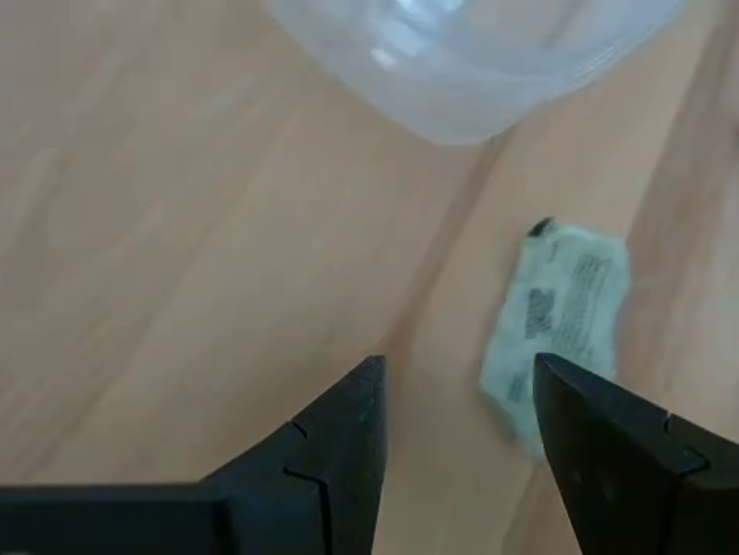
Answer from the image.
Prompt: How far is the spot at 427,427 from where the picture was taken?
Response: Approx. 0.12 m.

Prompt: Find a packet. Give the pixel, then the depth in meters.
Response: 559,301, 0.13 m

